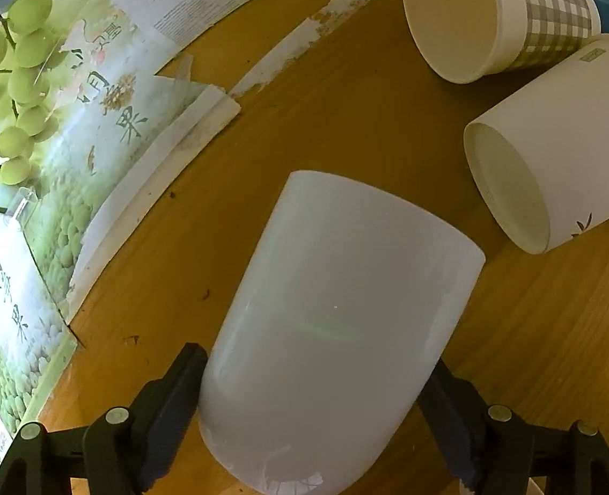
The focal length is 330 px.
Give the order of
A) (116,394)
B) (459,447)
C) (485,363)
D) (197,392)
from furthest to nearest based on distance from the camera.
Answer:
(116,394), (485,363), (197,392), (459,447)

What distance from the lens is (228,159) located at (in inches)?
5.58

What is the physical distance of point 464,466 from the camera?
0.059m

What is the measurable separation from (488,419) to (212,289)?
0.114m

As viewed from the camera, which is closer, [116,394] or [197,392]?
[197,392]

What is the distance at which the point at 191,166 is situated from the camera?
0.474 ft

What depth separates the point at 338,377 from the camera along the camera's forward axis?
0.245 ft

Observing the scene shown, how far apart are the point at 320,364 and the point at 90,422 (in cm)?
15.9

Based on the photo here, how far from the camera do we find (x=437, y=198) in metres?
0.125

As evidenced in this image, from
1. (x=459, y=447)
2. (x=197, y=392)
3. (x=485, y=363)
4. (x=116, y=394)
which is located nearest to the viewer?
(x=459, y=447)

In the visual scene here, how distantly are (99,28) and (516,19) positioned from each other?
0.199m

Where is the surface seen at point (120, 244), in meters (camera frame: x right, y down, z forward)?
(-0.091, -0.002, 0.145)

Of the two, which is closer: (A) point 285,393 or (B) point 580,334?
(A) point 285,393

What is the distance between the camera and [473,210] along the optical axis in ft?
0.402

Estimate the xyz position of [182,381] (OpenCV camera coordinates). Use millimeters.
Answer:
(-36, 39, 86)

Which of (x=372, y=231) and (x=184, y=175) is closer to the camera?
(x=372, y=231)

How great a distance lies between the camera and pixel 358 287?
0.074m

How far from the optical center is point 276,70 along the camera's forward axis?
144mm

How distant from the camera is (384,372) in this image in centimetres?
7.6

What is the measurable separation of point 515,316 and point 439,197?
0.195ft

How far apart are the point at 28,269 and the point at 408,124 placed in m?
0.233

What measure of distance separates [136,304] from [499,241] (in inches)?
6.47

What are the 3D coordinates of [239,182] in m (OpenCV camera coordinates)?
(-0.028, -0.028, 0.139)
